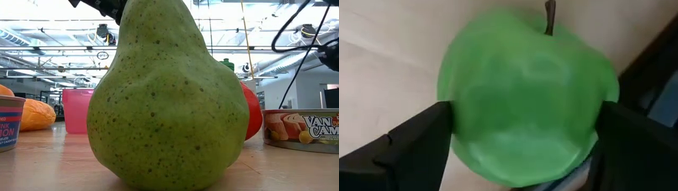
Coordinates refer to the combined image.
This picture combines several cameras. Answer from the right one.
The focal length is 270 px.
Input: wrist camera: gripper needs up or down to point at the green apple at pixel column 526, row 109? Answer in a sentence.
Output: To be aimed dead at the green apple at pixel column 526, row 109, I should move in my camera view up.
